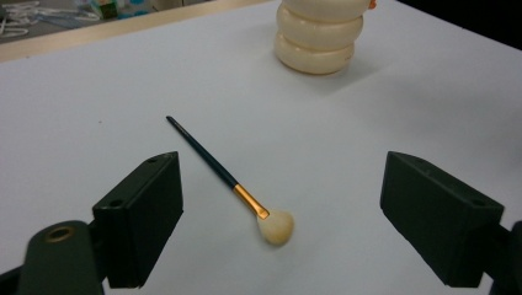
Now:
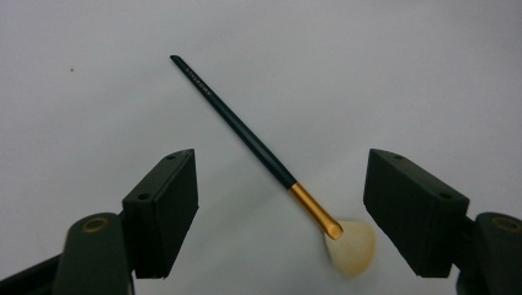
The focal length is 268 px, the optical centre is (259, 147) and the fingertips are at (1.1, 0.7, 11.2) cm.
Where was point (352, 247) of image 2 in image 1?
[275, 222]
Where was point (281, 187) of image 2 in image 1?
[229, 189]
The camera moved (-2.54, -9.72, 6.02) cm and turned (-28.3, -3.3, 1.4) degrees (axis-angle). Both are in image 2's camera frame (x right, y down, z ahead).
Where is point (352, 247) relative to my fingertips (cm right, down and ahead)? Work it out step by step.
Same point in image 1: (275, 222)
Lens distortion: small
Corrected for the turn = (275, 222) rotated by (28.3, 3.3, -1.4) degrees = (291, 86)
Disparity in y = 86 − 247 = -161 px
Pixels from centre = 86 − 147 = -61 px
Depth = (focal length × move down − pixels from centre × move ahead) / disparity = (268 × (-9.72) − (-61) × 6.02) / (-161) = (-2604.96 − (-367.22)) / (-161) = -2237.74 / (-161) = 13.9 cm
Right of the camera = (x − centre x) × depth / focal length = (352 − 259) × 13.9 / 268 = 4.8 cm
Down from the camera = (y − centre y) × depth / focal length = (247 − 147) × 13.9 / 268 = 5.2 cm
From the fingertips = (right, down, depth) − fingertips = (4.8, 5.2, 13.9) − (1.1, 0.7, 11.2) = (3.7, 4.5, 2.7) cm
Between the fingers? no
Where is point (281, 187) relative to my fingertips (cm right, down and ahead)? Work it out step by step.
Same point in image 1: (229, 189)
Lens distortion: small
Corrected for the turn = (229, 189) rotated by (28.3, 3.3, -1.4) degrees = (243, 53)
Disparity in y = 53 − 187 = -134 px
Pixels from centre = 53 − 147 = -94 px
Depth = (focal length × move down − pixels from centre × move ahead) / disparity = (268 × (-9.72) − (-94) × 6.02) / (-134) = (-2604.96 − (-565.88)) / (-134) = -2039.08 / (-134) = 15.2 cm
Right of the camera = (x − centre x) × depth / focal length = (281 − 259) × 15.2 / 268 = 1.2 cm
Down from the camera = (y − centre y) × depth / focal length = (187 − 147) × 15.2 / 268 = 2.3 cm
From the fingertips = (right, down, depth) − fingertips = (1.2, 2.3, 15.2) − (1.1, 0.7, 11.2) = (0.1, 1.6, 4.0) cm
Between the fingers? no
